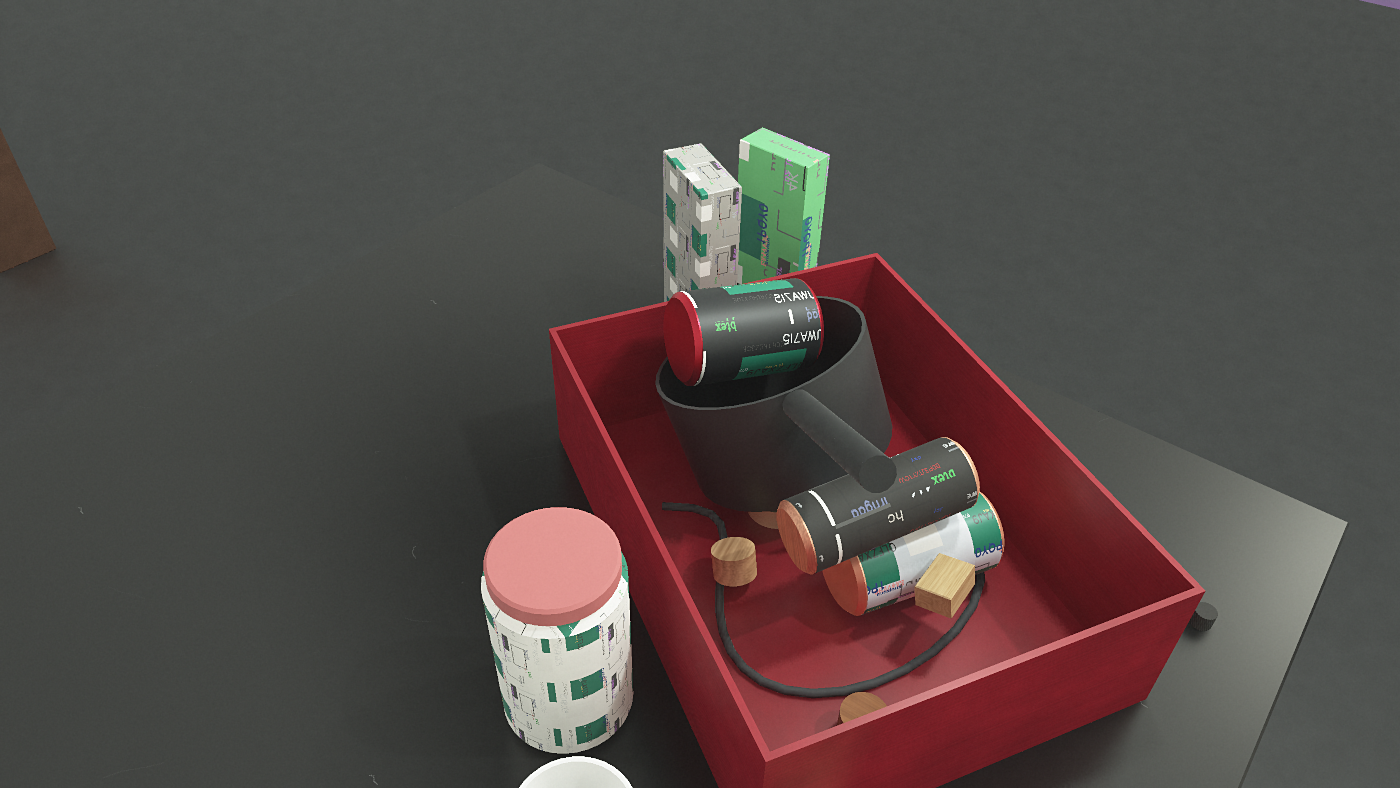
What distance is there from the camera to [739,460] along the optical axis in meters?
0.755

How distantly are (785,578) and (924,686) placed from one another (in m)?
0.130

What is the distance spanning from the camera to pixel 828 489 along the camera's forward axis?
0.688 metres

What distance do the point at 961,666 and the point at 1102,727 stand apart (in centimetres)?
9.8

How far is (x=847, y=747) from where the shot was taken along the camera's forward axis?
1.873 ft

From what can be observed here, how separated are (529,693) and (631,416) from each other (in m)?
0.329

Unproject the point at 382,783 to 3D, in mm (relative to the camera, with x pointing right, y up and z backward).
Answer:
(-202, -248, -656)

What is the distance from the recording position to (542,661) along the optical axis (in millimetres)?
599

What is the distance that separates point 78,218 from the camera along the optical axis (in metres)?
2.824

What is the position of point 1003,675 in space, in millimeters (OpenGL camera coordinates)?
(175, -162, -593)

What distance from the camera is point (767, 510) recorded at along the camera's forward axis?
0.775 m

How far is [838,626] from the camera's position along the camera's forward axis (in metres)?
0.749

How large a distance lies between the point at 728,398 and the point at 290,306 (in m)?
0.466

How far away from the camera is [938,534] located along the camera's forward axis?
73.2 centimetres

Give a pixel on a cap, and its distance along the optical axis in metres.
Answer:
(1204, 616), 0.749 metres

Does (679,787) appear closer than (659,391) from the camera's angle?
Yes

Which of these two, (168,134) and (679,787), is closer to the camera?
(679,787)

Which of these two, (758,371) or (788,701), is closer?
(788,701)
